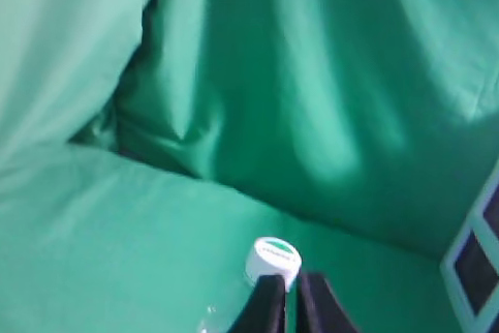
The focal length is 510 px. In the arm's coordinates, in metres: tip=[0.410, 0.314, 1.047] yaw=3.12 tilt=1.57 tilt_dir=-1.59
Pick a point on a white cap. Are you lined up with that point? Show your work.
White cap: pixel (272, 259)
Spot straight below the gripper: below the picture
Error right in the picture ~ 0.014 m
Error up in the picture ~ 0.162 m
Picture right, in the arm's axes = (cos(yaw), sin(yaw)) = (cos(3.12), sin(3.12)) = (-1.000, 0.022)
Picture up, in the arm's axes = (-sin(yaw), cos(yaw)) = (-0.022, -1.000)
Move = error right * picture right + error up * picture up = 0.014 * (-1.000, 0.022) + 0.162 * (-0.022, -1.000) = (-0.018, -0.162) m
New position = tip + move = (0.410, 0.314) + (-0.018, -0.162) = (0.392, 0.152) m
Length of the move = sqrt((-0.018)**2 + (-0.162)**2) = 0.163 m
Lined up (within 0.02 m)? 0.163 >= 0.02, so no
